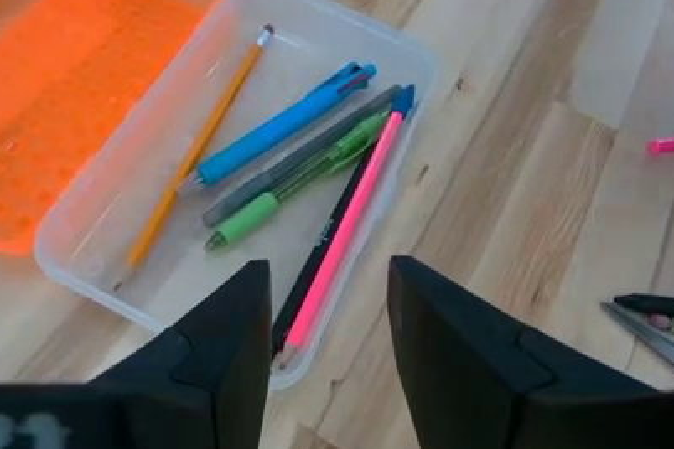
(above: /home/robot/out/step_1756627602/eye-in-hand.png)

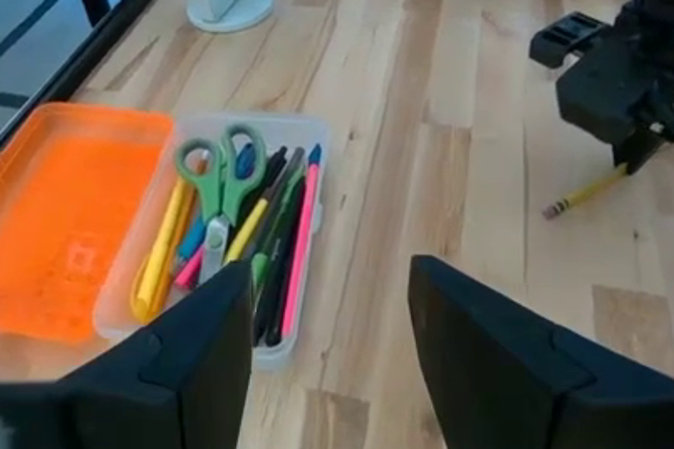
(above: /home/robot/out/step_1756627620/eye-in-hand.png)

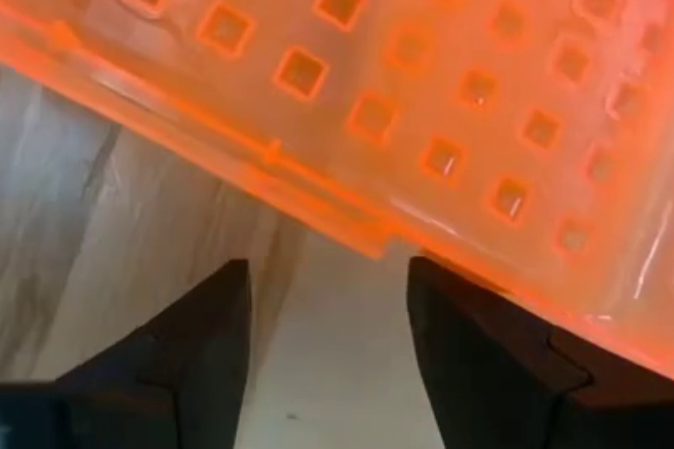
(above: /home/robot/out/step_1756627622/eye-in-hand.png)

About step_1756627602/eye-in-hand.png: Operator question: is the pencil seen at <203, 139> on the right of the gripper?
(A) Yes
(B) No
(B) No
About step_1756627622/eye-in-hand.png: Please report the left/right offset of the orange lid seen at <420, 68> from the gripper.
right by 0.019 m
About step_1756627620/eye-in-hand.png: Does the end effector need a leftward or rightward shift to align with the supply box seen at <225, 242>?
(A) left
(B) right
(A) left
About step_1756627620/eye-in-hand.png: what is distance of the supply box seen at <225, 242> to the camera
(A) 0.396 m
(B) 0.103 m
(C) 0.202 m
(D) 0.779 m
(A) 0.396 m
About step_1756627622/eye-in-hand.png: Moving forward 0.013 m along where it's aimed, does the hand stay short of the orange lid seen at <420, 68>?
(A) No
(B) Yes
(B) Yes
